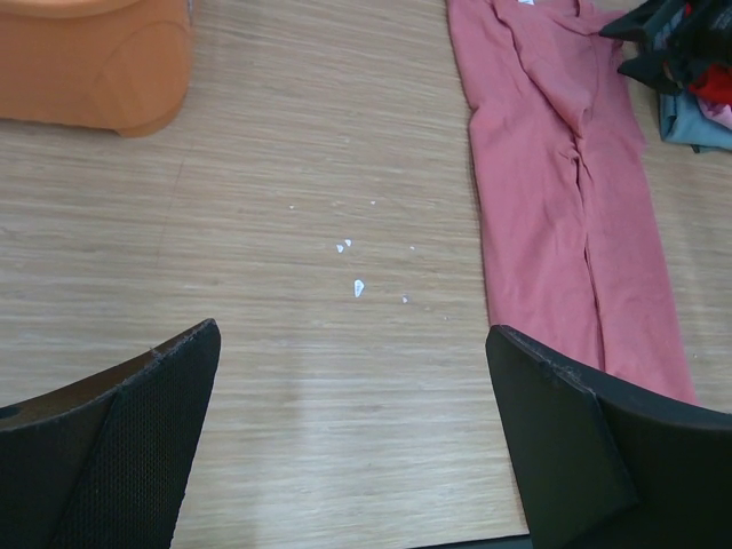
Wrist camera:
Operator: What's the distance to the salmon shirt at pixel [561, 184] from the camera position?
Robot: Roughly 0.513 m from the viewpoint.
Operator: how far is the spot at [72, 20] from the spot at [683, 275] in real life
Robot: Close to 0.640 m.
Operator: in the picture how much farther away the spot at [630, 120] is than the spot at [178, 191]
Robot: 0.186 m, approximately.
